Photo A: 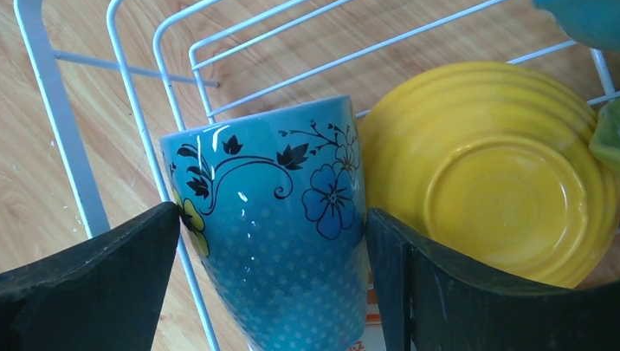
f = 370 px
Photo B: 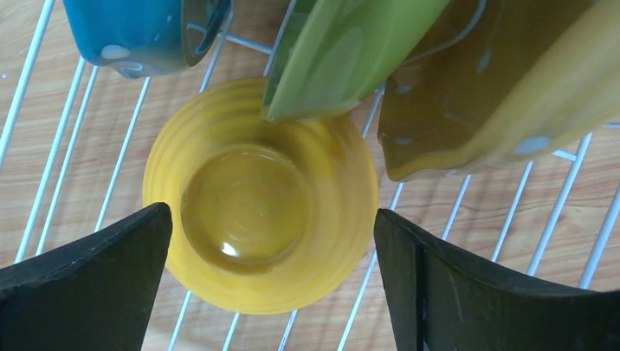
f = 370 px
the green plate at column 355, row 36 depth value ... 72 millimeters
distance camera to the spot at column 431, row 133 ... 127 millimeters
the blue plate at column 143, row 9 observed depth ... 84 millimeters
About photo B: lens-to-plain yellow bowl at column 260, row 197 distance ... 151 millimeters
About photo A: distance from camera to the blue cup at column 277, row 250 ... 126 millimeters
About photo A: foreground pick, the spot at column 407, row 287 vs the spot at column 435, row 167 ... The spot at column 407, row 287
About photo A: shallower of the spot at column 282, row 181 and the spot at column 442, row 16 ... The spot at column 282, row 181
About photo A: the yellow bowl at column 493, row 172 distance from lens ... 140 millimeters
